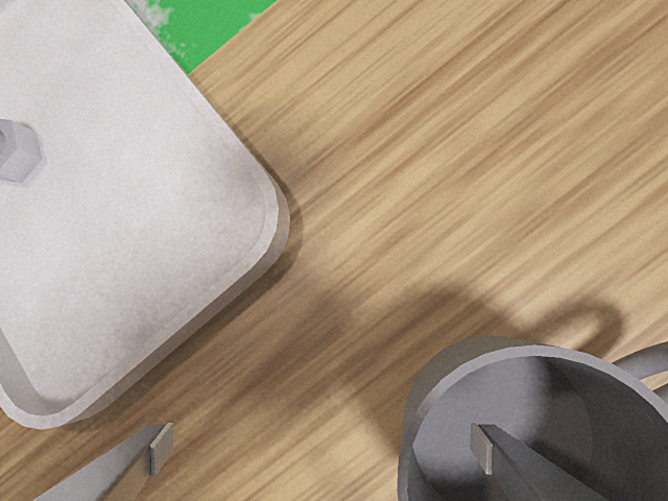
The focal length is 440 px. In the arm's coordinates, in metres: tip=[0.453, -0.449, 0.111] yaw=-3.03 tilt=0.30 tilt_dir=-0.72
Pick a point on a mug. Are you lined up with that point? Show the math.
Mug: at (541, 414)
Where the gripper would land: (353, 397)
Gap right in the image ~ 0.083 m
Gap up in the image ~ -0.003 m
Image right, in the arm's axes = (cos(yaw), sin(yaw)) = (cos(-3.03), sin(-3.03)) = (-0.994, -0.111)
Image up, in the arm's axes = (-sin(yaw), cos(yaw)) = (0.111, -0.994)
Move = gap right * image right + gap up * image up = 0.083 * (-0.994, -0.111) + (-0.003) * (0.111, -0.994) = (-0.083, -0.006) m
Target = tip + move = (0.453, -0.449) + (-0.083, -0.006) = (0.370, -0.455) m
Length of the move = sqrt((-0.083)**2 + (-0.006)**2) = 0.083 m
Lined up (within 0.02 m)? 0.083 >= 0.02, so no
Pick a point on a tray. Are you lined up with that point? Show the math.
Tray: at (115, 209)
Where the gripper would land: (353, 397)
Gap right in the image ~ -0.135 m
Gap up in the image ~ 0.099 m
Image right, in the arm's axes = (cos(yaw), sin(yaw)) = (cos(-3.03), sin(-3.03)) = (-0.994, -0.111)
Image up, in the arm's axes = (-sin(yaw), cos(yaw)) = (0.111, -0.994)
Move = gap right * image right + gap up * image up = -0.135 * (-0.994, -0.111) + 0.099 * (0.111, -0.994) = (0.145, -0.083) m
Target = tip + move = (0.453, -0.449) + (0.145, -0.083) = (0.598, -0.532) m
Length of the move = sqrt(0.145**2 + (-0.083)**2) = 0.167 m
Lined up (within 0.02 m)? 0.167 >= 0.02, so no
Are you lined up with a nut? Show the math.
Nut: at (17, 151)
Where the gripper would land: (353, 397)
Gap right in the image ~ -0.188 m
Gap up in the image ~ 0.130 m
Image right, in the arm's axes = (cos(yaw), sin(yaw)) = (cos(-3.03), sin(-3.03)) = (-0.994, -0.111)
Image up, in the arm's axes = (-sin(yaw), cos(yaw)) = (0.111, -0.994)
Move = gap right * image right + gap up * image up = -0.188 * (-0.994, -0.111) + 0.130 * (0.111, -0.994) = (0.201, -0.108) m
Target = tip + move = (0.453, -0.449) + (0.201, -0.108) = (0.654, -0.557) m
Length of the move = sqrt(0.201**2 + (-0.108)**2) = 0.228 m
Lined up (within 0.02 m)? 0.228 >= 0.02, so no
